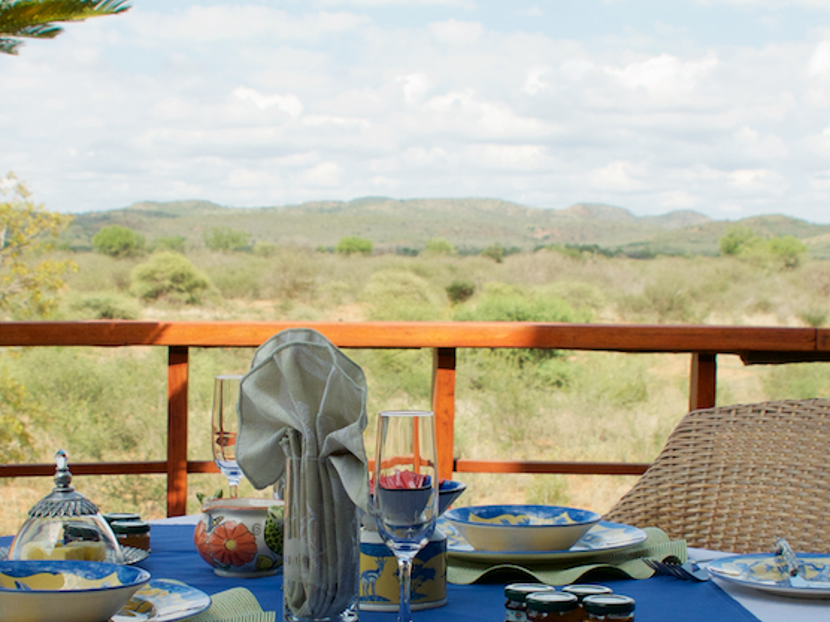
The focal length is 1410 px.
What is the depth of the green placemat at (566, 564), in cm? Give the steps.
Edge pixels: (447, 572), (686, 549)
Real span: about 26.4 cm
Span in pixels = sqrt((686 - 447)^2 + (572 - 549)^2) = 240 px
Distance from the camera = focal length * real span / span in pixels = 1410 * 26.4 / 240 = 155.1 cm
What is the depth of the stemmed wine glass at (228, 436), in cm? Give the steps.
Edge pixels: (232, 374), (233, 497)
Real span: about 13.8 cm
Span in pixels = sqrt((233 - 232)^2 + (497 - 374)^2) = 123 px
Distance from the camera = focal length * real span / span in pixels = 1410 * 13.8 / 123 = 158.2 cm
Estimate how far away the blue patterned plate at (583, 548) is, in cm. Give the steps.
Edge pixels: (449, 552), (647, 535)
Real span: about 22.6 cm
Span in pixels = sqrt((647 - 449)^2 + (552 - 535)^2) = 199 px
Distance from the camera = focal length * real span / span in pixels = 1410 * 22.6 / 199 = 160.1 cm
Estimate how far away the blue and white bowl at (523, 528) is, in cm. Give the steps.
Edge pixels: (447, 518), (600, 518)
Real span: about 17.6 cm
Span in pixels = 600 - 447 = 153 px
Distance from the camera = focal length * real span / span in pixels = 1410 * 17.6 / 153 = 162.2 cm
